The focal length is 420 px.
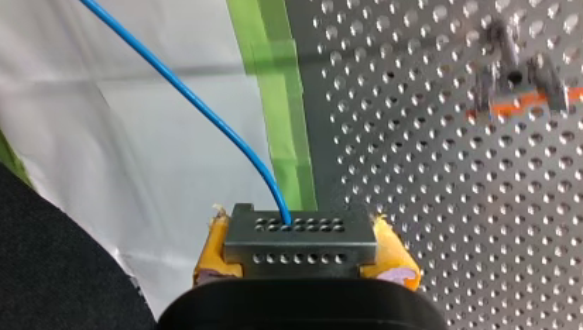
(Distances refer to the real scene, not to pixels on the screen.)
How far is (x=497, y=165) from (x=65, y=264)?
0.539 meters

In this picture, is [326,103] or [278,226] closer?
[278,226]

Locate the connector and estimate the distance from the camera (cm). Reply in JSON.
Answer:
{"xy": [299, 244], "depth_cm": 11.1}

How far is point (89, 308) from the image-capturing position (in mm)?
572

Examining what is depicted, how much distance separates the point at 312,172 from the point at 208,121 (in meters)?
0.116

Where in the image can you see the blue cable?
[205, 113]

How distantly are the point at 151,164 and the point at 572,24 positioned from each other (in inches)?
16.19

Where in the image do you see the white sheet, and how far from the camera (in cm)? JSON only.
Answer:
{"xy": [120, 158], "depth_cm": 50.5}

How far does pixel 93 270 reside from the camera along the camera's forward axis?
593 mm

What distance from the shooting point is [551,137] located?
1.018ft

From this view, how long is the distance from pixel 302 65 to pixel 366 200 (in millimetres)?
135

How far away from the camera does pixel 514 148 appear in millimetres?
323

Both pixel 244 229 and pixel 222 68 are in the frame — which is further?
pixel 222 68

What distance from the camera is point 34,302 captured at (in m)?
0.526

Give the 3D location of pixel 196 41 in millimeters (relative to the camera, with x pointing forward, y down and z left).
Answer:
(385, -110, 85)

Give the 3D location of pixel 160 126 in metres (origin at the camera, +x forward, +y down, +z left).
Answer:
(0.452, -0.041, 0.139)

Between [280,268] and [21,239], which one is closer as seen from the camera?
[280,268]

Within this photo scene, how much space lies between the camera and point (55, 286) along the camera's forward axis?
0.550 m

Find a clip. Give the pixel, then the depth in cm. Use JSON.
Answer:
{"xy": [549, 83], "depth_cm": 16.0}

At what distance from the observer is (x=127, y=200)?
1.779 ft

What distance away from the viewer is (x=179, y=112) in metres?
0.432
